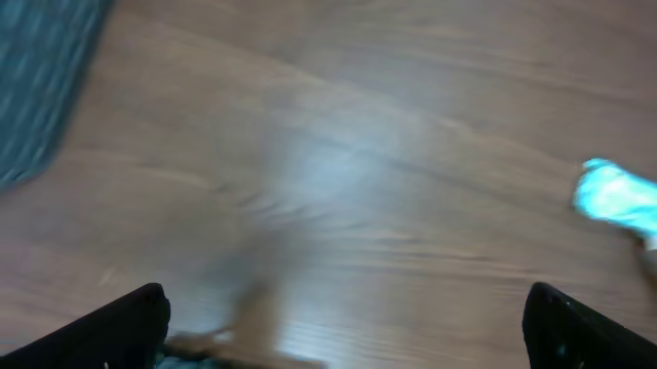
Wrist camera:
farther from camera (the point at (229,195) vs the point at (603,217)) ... the point at (603,217)
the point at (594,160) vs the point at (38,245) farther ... the point at (594,160)
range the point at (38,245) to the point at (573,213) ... 68.3 centimetres
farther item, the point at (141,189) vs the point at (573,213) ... the point at (573,213)
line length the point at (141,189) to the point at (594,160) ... 61.0 centimetres
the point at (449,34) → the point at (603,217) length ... 33.7 centimetres
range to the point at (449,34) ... 44.4 centimetres
